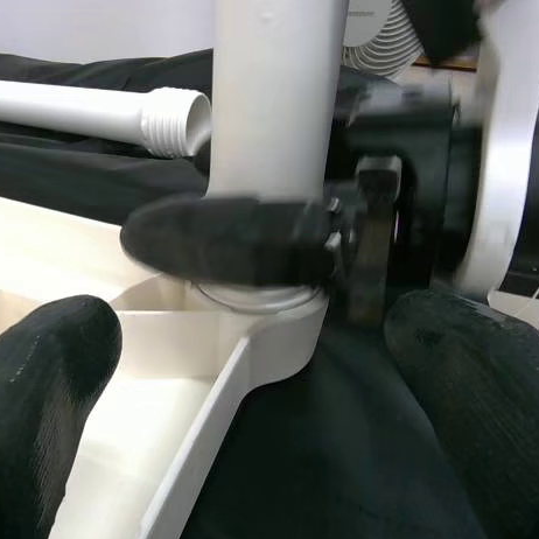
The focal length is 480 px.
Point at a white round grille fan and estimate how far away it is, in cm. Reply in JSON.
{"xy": [364, 53], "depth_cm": 55.8}
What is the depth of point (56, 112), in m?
0.387
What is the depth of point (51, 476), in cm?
6.7
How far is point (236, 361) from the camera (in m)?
0.144
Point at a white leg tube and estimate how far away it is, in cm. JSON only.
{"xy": [278, 47], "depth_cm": 12.1}
